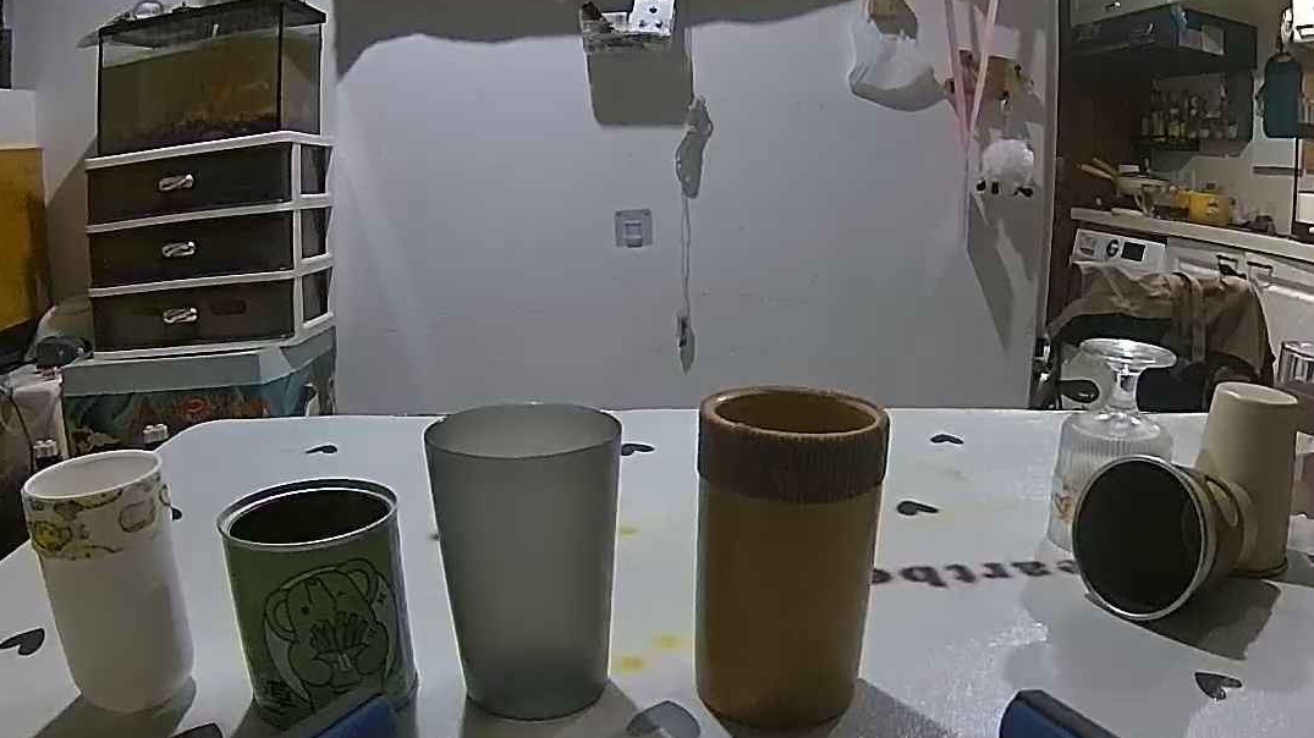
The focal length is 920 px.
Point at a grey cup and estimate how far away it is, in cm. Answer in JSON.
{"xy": [522, 557], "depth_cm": 33.2}
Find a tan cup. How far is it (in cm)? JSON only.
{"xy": [786, 554], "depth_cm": 33.0}
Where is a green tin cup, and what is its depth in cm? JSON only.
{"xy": [320, 602], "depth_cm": 32.0}
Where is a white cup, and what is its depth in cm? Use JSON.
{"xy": [109, 577], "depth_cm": 30.5}
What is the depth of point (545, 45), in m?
1.234
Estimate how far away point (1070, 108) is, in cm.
326.0
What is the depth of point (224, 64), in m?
1.036
